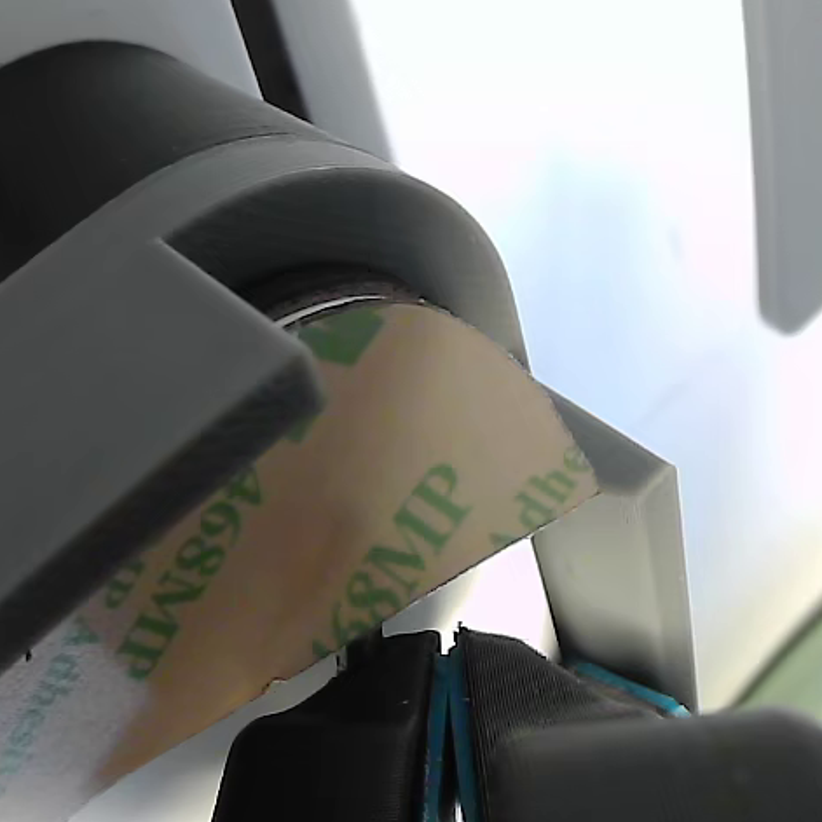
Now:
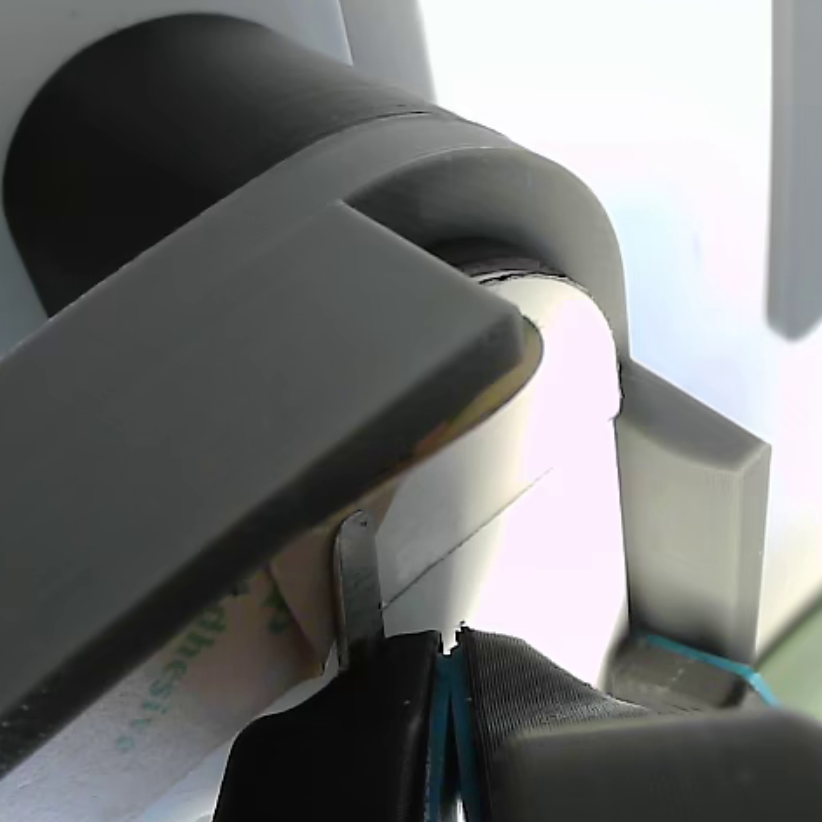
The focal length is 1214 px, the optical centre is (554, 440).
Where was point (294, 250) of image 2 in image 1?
[107, 294]
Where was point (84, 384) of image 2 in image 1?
out of view
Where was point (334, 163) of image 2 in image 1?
[161, 197]
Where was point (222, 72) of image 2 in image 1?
[87, 104]
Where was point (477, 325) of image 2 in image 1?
[263, 370]
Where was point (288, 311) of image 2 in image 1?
[91, 360]
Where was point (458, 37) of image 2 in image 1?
[395, 41]
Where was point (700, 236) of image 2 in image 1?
[678, 231]
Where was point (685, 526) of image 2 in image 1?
[594, 552]
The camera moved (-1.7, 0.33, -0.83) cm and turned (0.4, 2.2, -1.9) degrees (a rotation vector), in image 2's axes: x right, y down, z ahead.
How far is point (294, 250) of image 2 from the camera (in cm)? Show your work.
In image 1: (107, 294)
Lens distortion: too large to triangulate
Depth by eye ≈ 9.5 cm
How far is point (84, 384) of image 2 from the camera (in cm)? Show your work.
In image 1: out of view, so can't triangulate
Depth by eye ≈ 8.7 cm
